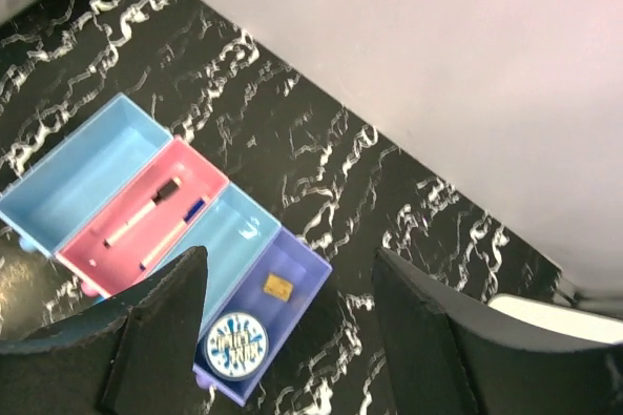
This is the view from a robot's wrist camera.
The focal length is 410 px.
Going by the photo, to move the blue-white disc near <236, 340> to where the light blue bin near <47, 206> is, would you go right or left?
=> left
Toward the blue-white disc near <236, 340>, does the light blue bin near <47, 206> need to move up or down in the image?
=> down
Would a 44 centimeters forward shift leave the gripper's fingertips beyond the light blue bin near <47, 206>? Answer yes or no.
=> yes
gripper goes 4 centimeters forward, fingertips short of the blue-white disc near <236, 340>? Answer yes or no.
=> yes
